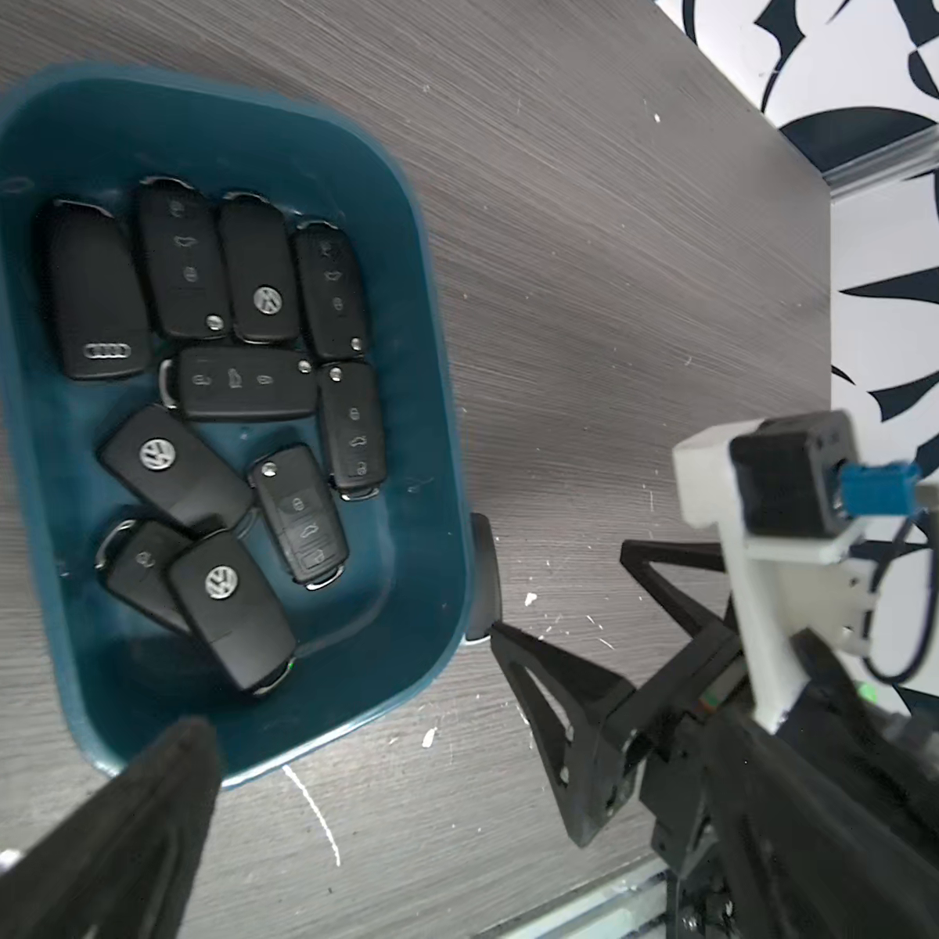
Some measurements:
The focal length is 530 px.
distance camera the car key at 94,298
A. 50 mm
B. 207 mm
C. 101 mm
B
Say whether the arm needs to shift left or right to align with the dark teal storage box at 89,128.
A. right
B. left
B
To grab the car key at 94,298, do I steer left or right?
A. left
B. right
A
Report the depth value at the dark teal storage box.
A. 194 mm
B. 290 mm
C. 130 mm
D. 433 mm
A
